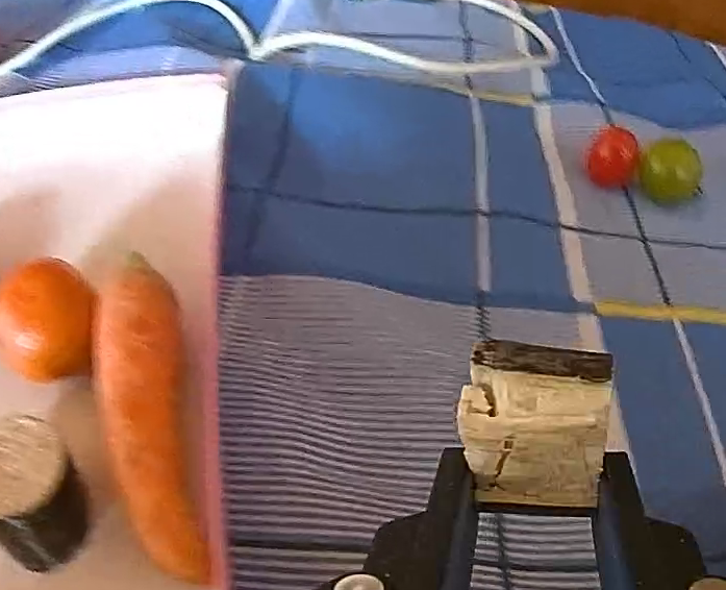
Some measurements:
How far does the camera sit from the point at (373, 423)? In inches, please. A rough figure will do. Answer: It's about 8 inches away.
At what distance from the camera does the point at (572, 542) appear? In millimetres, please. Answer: It's 168 millimetres away.
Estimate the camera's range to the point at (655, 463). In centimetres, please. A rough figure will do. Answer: It's 19 centimetres away.
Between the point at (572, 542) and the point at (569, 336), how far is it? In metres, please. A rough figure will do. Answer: About 0.09 metres, straight-line.
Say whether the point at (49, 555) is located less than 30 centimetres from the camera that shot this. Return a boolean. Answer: true
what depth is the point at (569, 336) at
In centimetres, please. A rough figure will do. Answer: It's roughly 23 centimetres from the lens.
